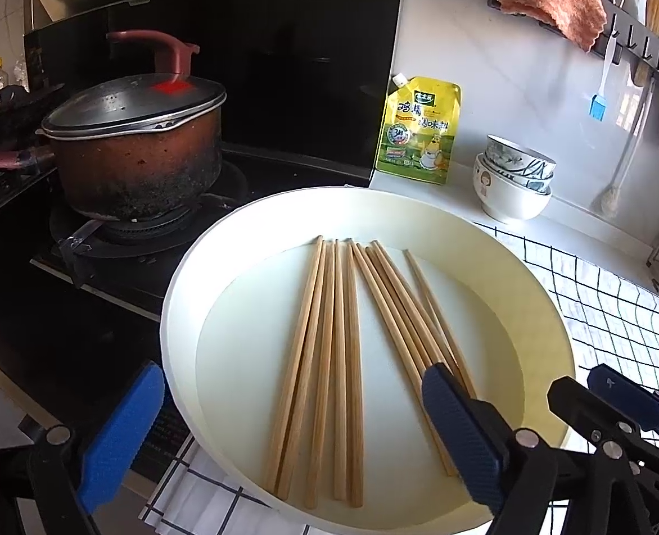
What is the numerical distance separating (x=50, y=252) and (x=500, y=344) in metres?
0.491

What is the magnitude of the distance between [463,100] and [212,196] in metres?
0.440

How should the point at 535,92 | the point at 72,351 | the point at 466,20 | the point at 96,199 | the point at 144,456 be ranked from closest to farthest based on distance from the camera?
the point at 144,456, the point at 72,351, the point at 96,199, the point at 466,20, the point at 535,92

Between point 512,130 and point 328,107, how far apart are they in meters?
0.320

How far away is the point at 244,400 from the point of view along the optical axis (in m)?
0.206

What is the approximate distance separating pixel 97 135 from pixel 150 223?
12.2 cm

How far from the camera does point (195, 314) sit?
0.231 m

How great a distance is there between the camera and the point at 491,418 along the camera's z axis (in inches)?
2.99

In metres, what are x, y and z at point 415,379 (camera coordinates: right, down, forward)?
(0.063, 0.080, 0.234)

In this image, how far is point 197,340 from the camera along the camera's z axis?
23.3 centimetres

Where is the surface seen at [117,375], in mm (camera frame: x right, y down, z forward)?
(-165, 85, 224)

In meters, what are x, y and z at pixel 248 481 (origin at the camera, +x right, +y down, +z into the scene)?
(-0.032, 0.089, 0.120)

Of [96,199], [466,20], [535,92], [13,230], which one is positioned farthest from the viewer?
[535,92]

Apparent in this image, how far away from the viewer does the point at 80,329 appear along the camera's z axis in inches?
9.67

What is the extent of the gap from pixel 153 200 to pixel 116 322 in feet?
0.377

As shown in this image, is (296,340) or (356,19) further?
(356,19)

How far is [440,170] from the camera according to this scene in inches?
21.71

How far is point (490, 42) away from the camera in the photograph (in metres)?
0.428

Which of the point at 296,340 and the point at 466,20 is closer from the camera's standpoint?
the point at 296,340

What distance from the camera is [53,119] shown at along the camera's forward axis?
219 mm

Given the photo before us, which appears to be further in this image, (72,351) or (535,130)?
(535,130)

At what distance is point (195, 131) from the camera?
0.880 ft

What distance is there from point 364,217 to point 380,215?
0.052 feet
